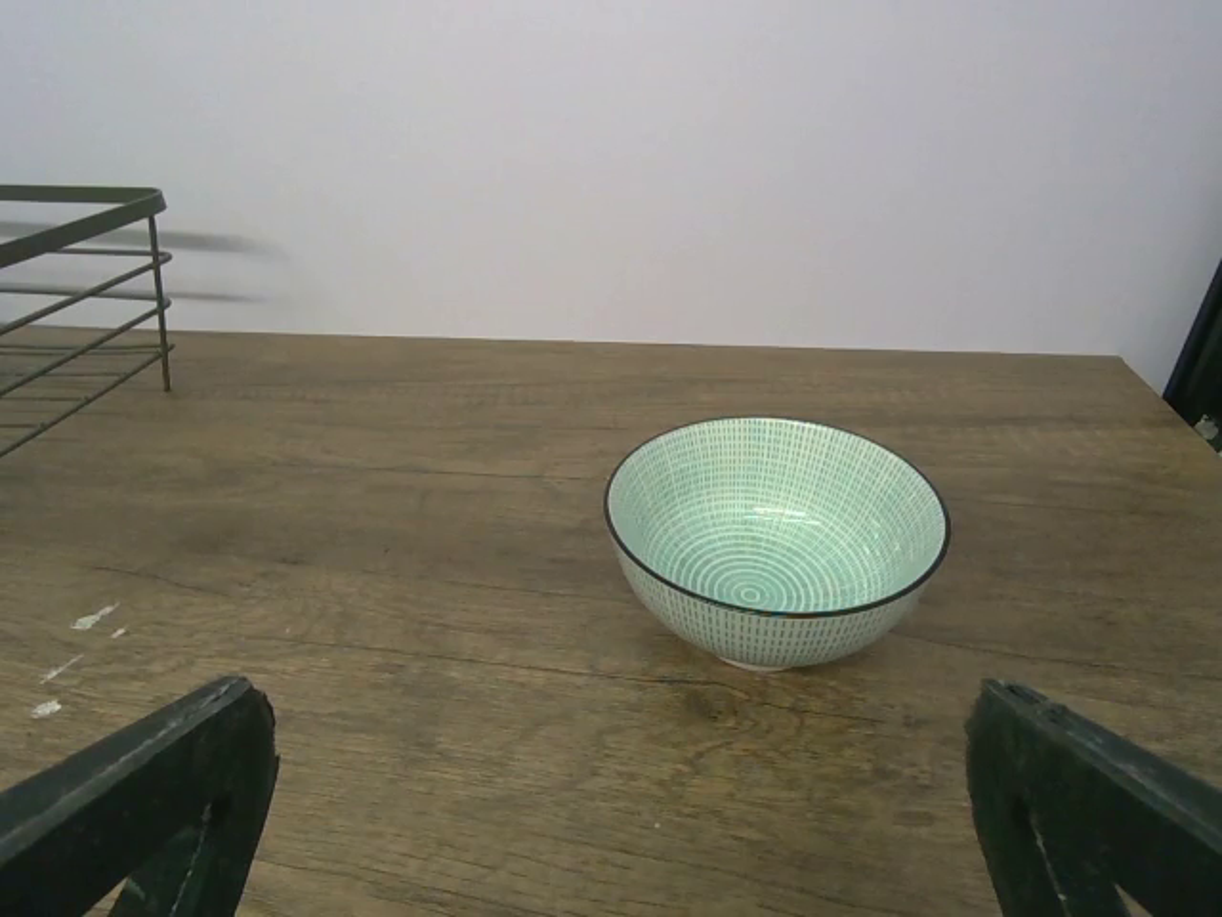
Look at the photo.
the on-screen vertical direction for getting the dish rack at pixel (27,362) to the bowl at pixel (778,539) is down
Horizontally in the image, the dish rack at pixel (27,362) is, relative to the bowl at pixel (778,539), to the left.
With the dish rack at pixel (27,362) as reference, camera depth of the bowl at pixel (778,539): closer.
